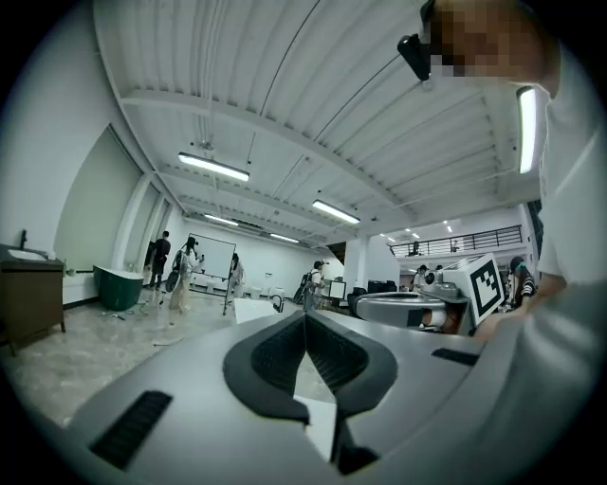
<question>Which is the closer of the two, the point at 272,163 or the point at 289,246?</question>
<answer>point at 272,163</answer>
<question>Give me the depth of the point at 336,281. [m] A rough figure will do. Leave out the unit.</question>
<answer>3.8</answer>
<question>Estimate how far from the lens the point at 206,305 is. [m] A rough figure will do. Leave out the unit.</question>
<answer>3.3</answer>
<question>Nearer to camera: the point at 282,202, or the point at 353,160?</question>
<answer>point at 353,160</answer>
